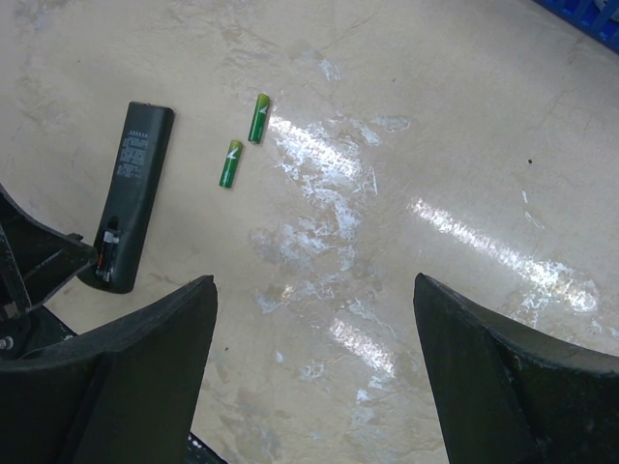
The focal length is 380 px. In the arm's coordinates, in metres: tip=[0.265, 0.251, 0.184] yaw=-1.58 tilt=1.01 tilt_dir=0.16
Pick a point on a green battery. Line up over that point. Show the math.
Green battery: pixel (258, 121)
Going straight down, the gripper lands at: (368, 282)
Offset right in the image ≈ -0.093 m
Offset up in the image ≈ 0.142 m
Image right, in the arm's axes = (cos(yaw), sin(yaw)) = (cos(-1.58), sin(-1.58)) = (-0.009, -1.000)
Image up, in the arm's axes = (-sin(yaw), cos(yaw)) = (1.000, -0.009)
Move = offset right * image right + offset up * image up = -0.093 * (-0.009, -1.000) + 0.142 * (1.000, -0.009) = (0.143, 0.092) m
New position = tip + move = (0.265, 0.251) + (0.143, 0.092) = (0.408, 0.343) m
Length of the move = sqrt(0.143^2 + 0.092^2) = 0.170 m
Lined up to begin with (within 0.02 m)? 0.170 >= 0.02, so no
